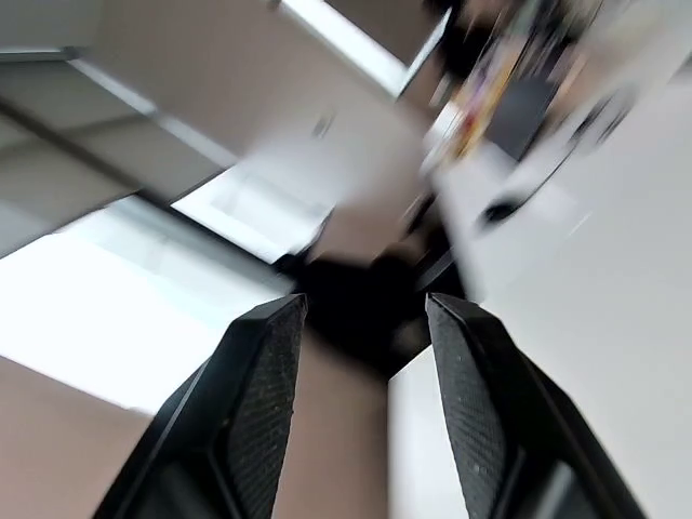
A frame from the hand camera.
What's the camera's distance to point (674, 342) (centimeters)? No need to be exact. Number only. 29
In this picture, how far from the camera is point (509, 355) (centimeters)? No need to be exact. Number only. 6
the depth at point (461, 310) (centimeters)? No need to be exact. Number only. 8
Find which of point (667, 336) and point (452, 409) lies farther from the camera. point (667, 336)
